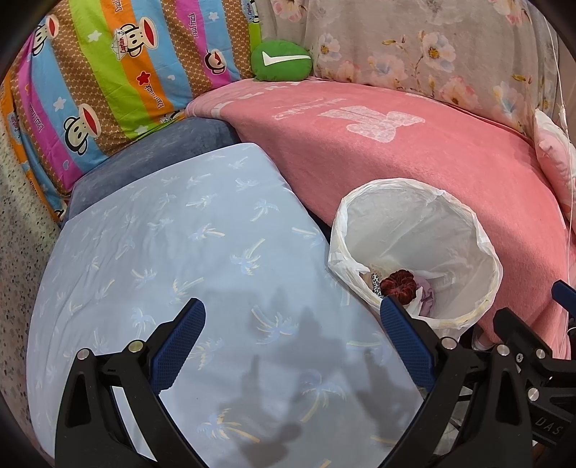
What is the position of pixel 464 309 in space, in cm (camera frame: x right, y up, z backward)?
(23.2, -10.0, -21.9)

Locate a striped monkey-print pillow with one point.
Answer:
[108,72]

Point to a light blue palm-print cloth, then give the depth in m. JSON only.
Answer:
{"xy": [180, 252], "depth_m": 0.287}

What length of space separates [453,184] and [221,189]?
409 millimetres

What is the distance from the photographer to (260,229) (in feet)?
0.996

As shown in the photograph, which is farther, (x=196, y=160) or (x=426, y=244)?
(x=196, y=160)

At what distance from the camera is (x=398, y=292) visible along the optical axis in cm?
35.9

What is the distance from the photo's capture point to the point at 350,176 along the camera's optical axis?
0.433 m

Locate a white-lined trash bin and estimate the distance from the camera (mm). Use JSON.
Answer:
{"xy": [480, 232], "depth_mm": 240}

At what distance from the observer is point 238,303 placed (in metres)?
0.228

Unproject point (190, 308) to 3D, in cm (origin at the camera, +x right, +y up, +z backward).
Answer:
(-4.7, -3.4, -9.1)

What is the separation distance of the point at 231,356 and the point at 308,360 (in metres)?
0.075

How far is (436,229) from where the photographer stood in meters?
0.335

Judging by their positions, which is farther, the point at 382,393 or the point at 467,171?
the point at 467,171

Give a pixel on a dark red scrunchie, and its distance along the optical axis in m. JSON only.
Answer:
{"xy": [398, 284], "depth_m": 0.376}

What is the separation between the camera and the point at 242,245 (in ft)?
0.938

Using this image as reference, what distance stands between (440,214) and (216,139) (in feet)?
2.462

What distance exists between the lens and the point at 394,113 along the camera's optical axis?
51.2cm

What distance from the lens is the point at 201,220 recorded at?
329mm

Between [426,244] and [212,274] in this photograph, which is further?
[426,244]

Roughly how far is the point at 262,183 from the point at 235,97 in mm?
661
